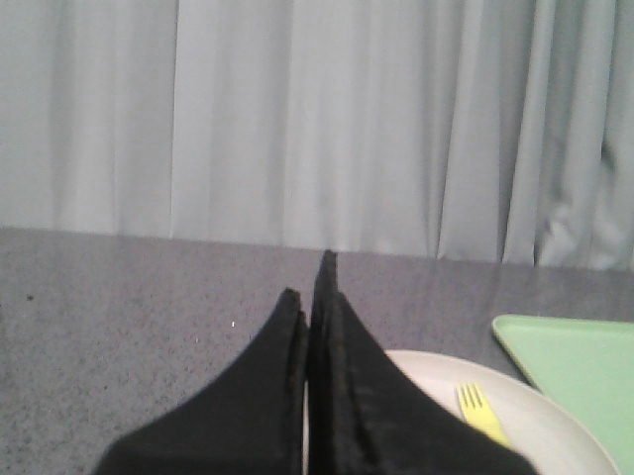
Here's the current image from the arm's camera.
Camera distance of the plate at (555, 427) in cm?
37.5
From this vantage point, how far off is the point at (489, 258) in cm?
81.2
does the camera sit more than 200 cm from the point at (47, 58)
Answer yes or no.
No
